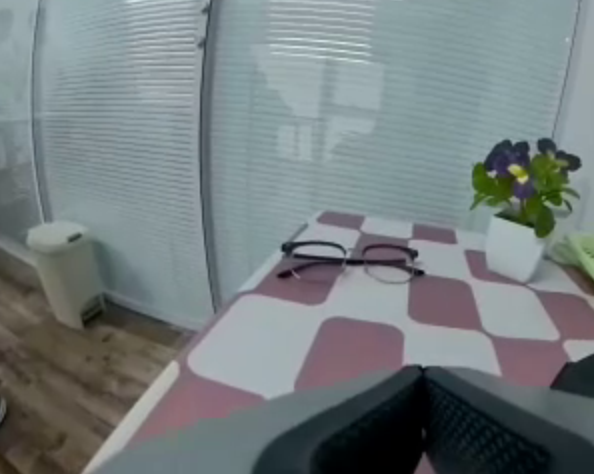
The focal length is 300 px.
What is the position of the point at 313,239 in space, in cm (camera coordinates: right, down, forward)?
(1.9, 0.2, 37.5)

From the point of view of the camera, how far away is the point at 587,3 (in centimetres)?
41.6

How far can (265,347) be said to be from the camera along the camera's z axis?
0.213m

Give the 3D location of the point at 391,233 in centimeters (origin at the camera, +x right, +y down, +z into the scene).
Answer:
(12.3, -0.5, 39.2)

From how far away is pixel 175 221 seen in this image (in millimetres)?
1181

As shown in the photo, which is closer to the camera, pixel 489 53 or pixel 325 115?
pixel 489 53

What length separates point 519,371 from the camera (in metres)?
0.160

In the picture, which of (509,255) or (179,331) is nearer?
(509,255)

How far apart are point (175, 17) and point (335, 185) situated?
0.768 meters

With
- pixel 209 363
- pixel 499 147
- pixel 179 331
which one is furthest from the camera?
pixel 179 331

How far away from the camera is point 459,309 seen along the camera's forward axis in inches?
9.17

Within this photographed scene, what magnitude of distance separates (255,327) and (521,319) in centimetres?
22.2

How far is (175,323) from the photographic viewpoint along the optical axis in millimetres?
1418

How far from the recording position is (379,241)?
37.0 centimetres

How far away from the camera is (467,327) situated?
211 mm

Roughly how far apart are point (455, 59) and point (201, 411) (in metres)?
0.871

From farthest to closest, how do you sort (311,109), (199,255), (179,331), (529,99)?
(179,331) → (199,255) → (311,109) → (529,99)

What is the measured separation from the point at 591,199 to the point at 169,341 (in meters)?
1.698

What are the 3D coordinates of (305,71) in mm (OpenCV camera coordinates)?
(-3, -468, 819)

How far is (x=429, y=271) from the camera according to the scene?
0.296 meters

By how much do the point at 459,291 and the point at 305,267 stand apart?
154mm

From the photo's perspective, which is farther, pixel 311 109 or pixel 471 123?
pixel 311 109

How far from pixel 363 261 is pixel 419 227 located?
15.8cm
